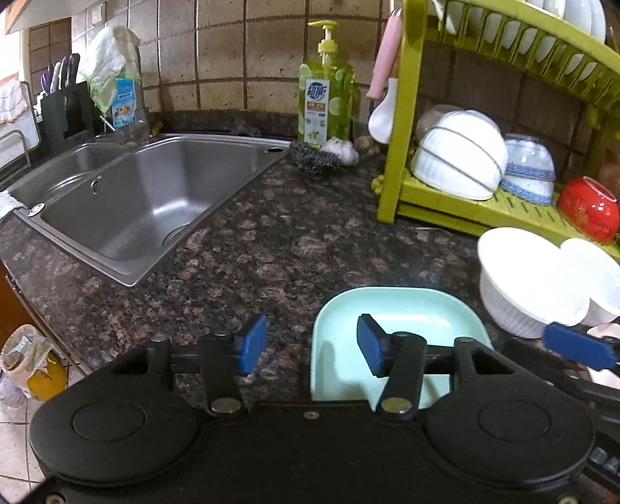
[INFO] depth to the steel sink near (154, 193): 68 cm.
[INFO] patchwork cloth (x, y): Not in frame.
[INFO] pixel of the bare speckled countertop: (248, 248)
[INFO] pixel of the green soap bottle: (328, 89)
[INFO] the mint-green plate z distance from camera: 23 cm.
